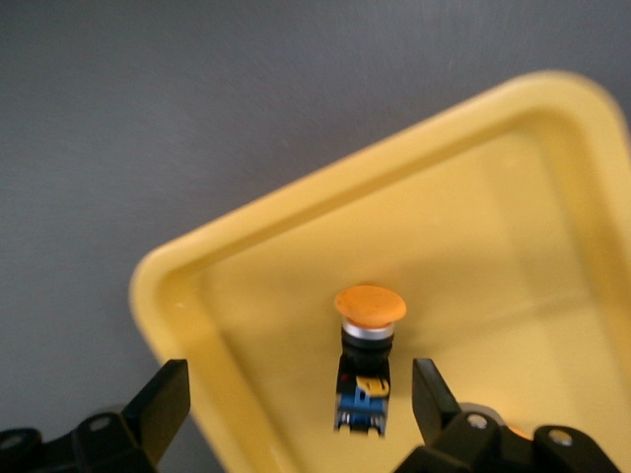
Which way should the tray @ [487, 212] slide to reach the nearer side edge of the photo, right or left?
right

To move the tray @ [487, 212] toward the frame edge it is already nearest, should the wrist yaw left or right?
left

